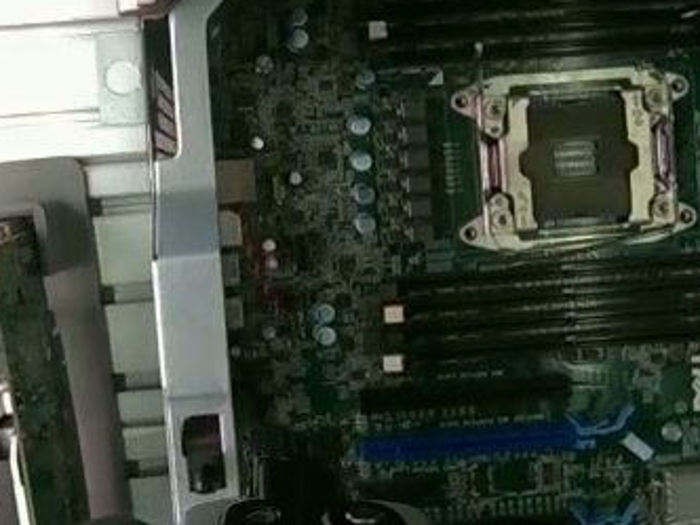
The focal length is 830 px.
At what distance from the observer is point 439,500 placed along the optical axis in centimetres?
37.2

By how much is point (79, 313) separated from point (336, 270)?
0.115m

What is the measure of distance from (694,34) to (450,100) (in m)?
0.108

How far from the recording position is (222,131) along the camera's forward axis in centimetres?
34.2

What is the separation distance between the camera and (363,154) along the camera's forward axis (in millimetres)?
346

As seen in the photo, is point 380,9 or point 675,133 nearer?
point 380,9

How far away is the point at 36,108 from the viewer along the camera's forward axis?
35.2 cm

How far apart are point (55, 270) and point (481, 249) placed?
0.184 metres

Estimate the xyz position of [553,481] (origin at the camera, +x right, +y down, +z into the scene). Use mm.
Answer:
(87, 94, 377)

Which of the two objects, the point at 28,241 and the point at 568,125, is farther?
the point at 568,125

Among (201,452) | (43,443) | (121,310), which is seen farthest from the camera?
(121,310)

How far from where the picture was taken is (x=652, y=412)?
0.380 metres

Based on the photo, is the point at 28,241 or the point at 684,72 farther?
the point at 684,72

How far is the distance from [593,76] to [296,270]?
151 mm

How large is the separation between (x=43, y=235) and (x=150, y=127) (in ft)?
0.419

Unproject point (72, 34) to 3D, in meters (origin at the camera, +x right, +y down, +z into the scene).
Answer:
(-0.123, -0.101, 0.352)

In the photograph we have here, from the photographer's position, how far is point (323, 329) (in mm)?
350

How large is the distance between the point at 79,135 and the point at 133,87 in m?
0.033

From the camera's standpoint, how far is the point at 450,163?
35.7 cm

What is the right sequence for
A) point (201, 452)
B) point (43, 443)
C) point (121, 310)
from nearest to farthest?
1. point (201, 452)
2. point (43, 443)
3. point (121, 310)

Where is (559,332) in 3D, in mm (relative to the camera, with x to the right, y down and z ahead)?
(88, 29, 369)

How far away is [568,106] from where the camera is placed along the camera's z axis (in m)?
0.359

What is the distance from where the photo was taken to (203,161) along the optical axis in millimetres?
214
